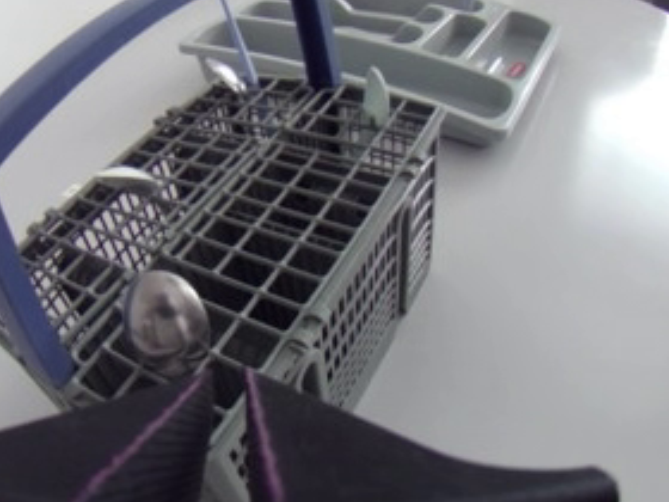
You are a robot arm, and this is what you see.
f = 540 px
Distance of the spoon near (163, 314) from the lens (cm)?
The spoon near (163, 314) sits about 16.0 cm away.
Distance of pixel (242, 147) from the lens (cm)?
Pixel (242, 147) sits about 26.9 cm away.
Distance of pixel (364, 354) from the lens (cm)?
Pixel (364, 354) sits about 27.3 cm away.
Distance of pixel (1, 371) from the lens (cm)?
Pixel (1, 371) sits about 31.5 cm away.
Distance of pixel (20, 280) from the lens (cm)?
Pixel (20, 280) sits about 14.3 cm away.
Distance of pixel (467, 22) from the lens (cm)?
Pixel (467, 22) sits about 57.6 cm away.
